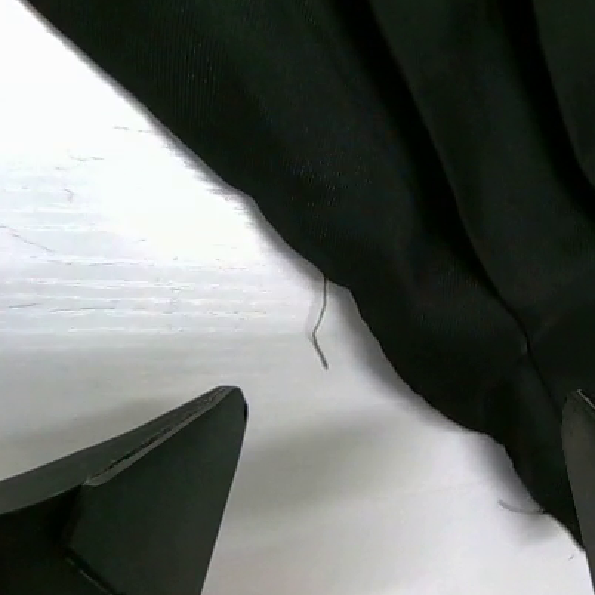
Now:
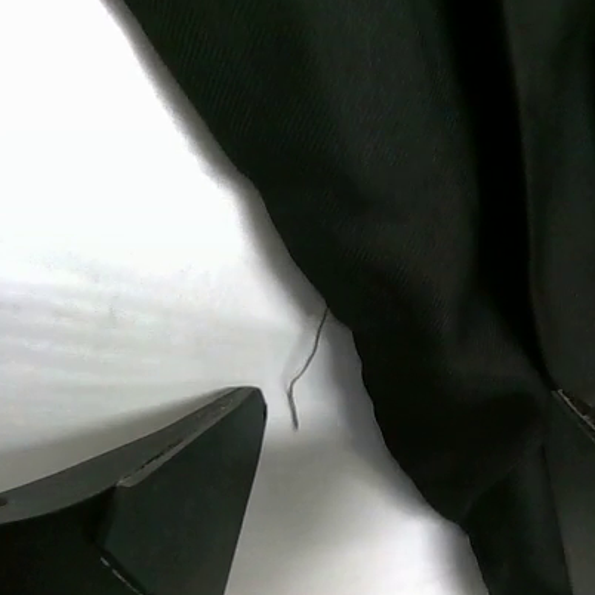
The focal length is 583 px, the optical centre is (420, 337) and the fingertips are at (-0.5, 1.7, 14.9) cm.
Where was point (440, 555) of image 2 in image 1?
[482, 461]
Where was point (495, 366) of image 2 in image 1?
[460, 298]
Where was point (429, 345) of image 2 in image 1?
[401, 287]
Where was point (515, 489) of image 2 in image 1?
[518, 394]
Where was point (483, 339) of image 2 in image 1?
[444, 279]
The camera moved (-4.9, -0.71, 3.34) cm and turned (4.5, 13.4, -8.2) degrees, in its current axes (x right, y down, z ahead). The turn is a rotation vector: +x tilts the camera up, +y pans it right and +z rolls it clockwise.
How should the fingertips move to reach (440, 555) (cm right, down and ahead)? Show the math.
In image 1: (482, 461)
Lens distortion: small
Corrected for the turn = (482, 461) rotated by (-4.5, -13.4, 8.2) degrees = (323, 509)
Parallax in x = 323 - 440 = -117 px
Pixels from centre = 323 - 420 = -97 px
Depth = (focal length · move right - pixels from centre · move ahead) / parallax = (583 · (-4.9) - (-97) · 3.34) / (-117) = (-2856.7 - (-323.98)) / (-117) = -2532.72 / (-117) = 21.6 cm
Right of the camera = (x - centre x) · depth / focal length = (440 - 420) · 21.6 / 583 = 0.7 cm
Down from the camera = (y - centre y) · depth / focal length = (555 - 337) · 21.6 / 583 = 8.1 cm
Offset = (right, down, depth) - fingertips = (0.7, 8.1, 21.6) - (-0.5, 1.7, 14.9) = (1.2, 6.4, 6.7) cm
Between the fingers? no
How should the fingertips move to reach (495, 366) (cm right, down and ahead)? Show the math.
In image 1: (460, 298)
Lens distortion: small
Corrected for the turn = (460, 298) rotated by (-4.5, -13.4, 8.2) degrees = (325, 340)
Parallax in x = 325 - 495 = -170 px
Pixels from centre = 325 - 420 = -95 px
Depth = (focal length · move right - pixels from centre · move ahead) / parallax = (583 · (-4.9) - (-95) · 3.34) / (-170) = (-2856.7 - (-317.3)) / (-170) = -2539.4 / (-170) = 14.9 cm
Right of the camera = (x - centre x) · depth / focal length = (495 - 420) · 14.9 / 583 = 1.9 cm
Down from the camera = (y - centre y) · depth / focal length = (366 - 337) · 14.9 / 583 = 0.7 cm
Offset = (right, down, depth) - fingertips = (1.9, 0.7, 14.9) - (-0.5, 1.7, 14.9) = (2.4, -1.0, 0.0) cm
Between the fingers? maybe
